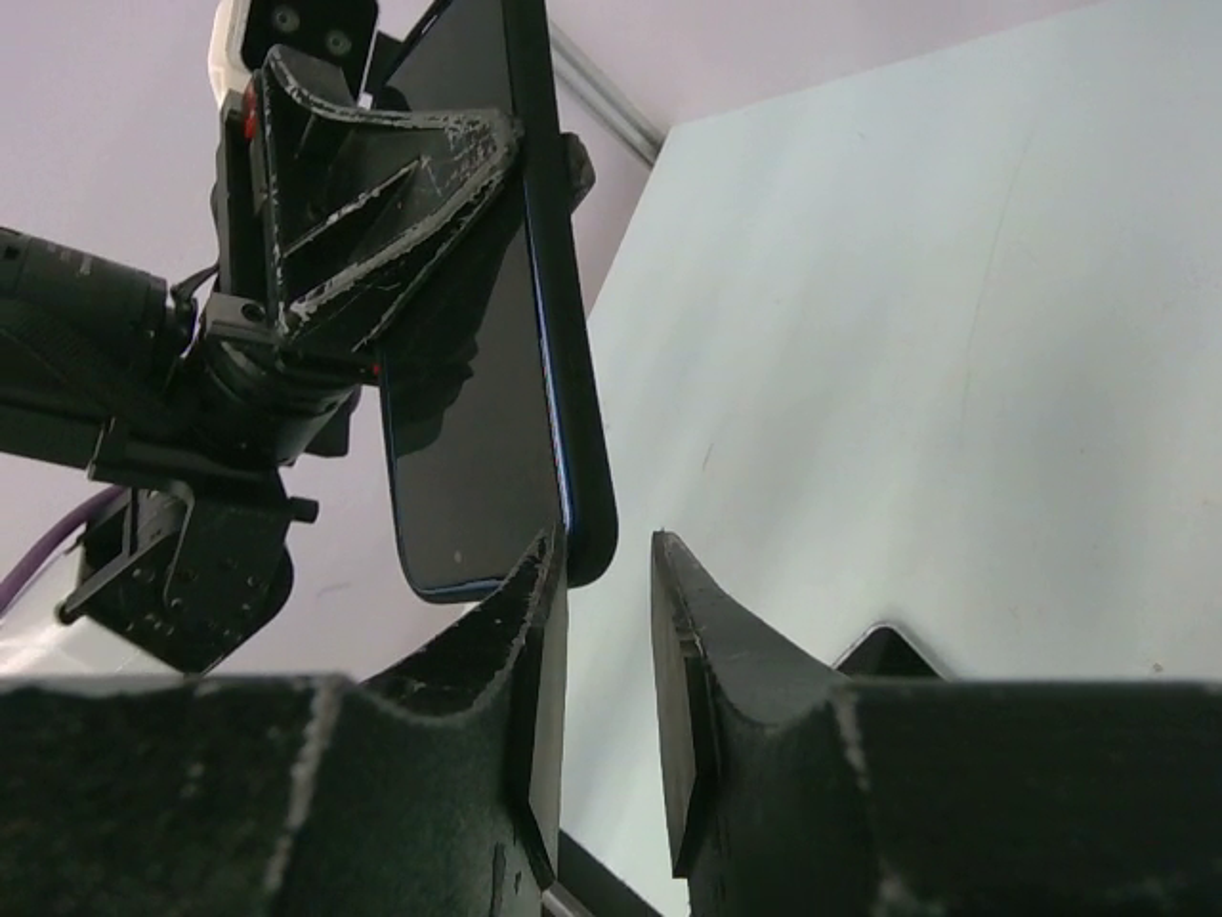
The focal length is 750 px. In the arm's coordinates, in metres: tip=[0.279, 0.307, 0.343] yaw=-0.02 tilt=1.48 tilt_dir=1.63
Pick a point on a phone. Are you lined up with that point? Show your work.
Phone: at (468, 459)
Where the gripper would land if lowered vertically: (613, 547)
Offset right in the picture ≈ -0.033 m
Offset up in the picture ≈ 0.028 m
Picture right, in the arm's axes = (cos(yaw), sin(yaw)) = (cos(-0.02), sin(-0.02)) = (1.000, -0.020)
Picture up, in the arm's axes = (-sin(yaw), cos(yaw)) = (0.020, 1.000)
Move = offset right × picture right + offset up × picture up = -0.033 × (1.000, -0.020) + 0.028 × (0.020, 1.000) = (-0.032, 0.029) m
New position = tip + move = (0.279, 0.307) + (-0.032, 0.029) = (0.247, 0.336) m
Length of the move = √((-0.032)² + 0.029²) = 0.043 m
Lined up (within 0.02 m)? 0.043 ≥ 0.02, so no
